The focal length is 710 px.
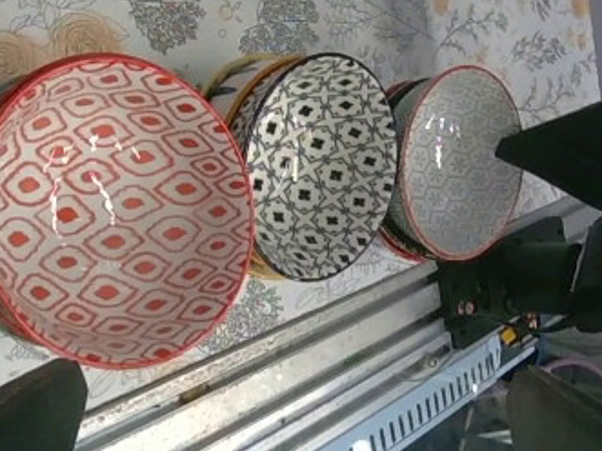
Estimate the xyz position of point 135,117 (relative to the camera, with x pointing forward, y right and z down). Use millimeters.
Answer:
(300, -70, -46)

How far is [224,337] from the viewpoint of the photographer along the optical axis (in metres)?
0.426

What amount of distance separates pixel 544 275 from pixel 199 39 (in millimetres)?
341

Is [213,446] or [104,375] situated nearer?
[104,375]

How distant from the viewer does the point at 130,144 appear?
312 millimetres

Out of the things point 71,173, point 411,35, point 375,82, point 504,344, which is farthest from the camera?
point 504,344

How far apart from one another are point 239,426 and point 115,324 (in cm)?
16.5

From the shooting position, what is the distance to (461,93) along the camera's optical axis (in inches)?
17.29

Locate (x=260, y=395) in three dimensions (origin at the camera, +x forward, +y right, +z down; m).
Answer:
(0.445, -0.026, 0.108)

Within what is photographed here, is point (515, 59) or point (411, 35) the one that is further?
point (515, 59)

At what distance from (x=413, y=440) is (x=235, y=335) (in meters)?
0.200

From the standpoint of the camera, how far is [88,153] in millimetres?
304

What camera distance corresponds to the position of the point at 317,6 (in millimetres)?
487

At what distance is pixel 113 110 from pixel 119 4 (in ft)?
0.379

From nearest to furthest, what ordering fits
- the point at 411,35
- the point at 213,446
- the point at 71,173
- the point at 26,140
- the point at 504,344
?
the point at 26,140 → the point at 71,173 → the point at 213,446 → the point at 411,35 → the point at 504,344

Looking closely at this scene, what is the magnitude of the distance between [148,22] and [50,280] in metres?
0.173

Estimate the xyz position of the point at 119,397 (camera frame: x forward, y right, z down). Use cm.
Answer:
(12.7, -3.3, 3.1)

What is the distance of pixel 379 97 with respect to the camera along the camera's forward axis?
0.377m

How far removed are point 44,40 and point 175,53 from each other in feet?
0.254

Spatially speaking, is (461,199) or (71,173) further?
(461,199)

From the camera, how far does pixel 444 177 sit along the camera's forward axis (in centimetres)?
45.1

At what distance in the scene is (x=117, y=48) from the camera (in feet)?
1.254

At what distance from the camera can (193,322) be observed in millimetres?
295
